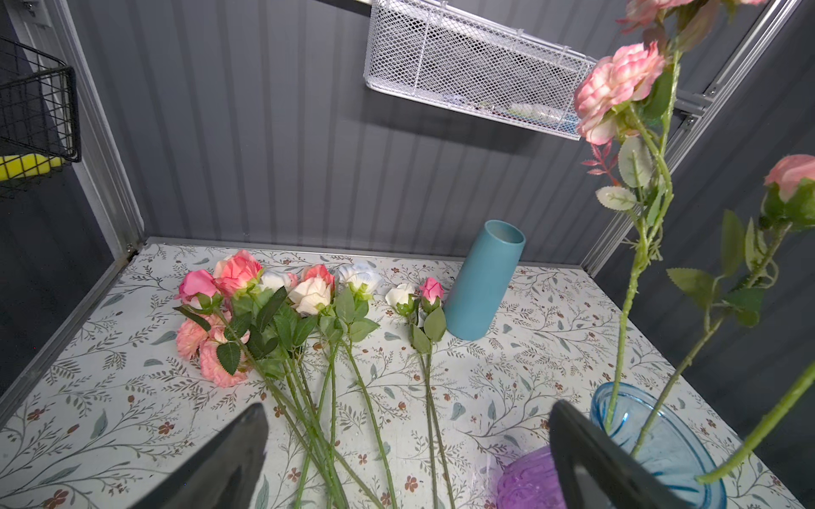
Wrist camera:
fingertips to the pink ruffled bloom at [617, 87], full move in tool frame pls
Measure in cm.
right 16.6, up 9.7, forward 18.9
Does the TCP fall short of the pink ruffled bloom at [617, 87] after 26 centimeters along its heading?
no
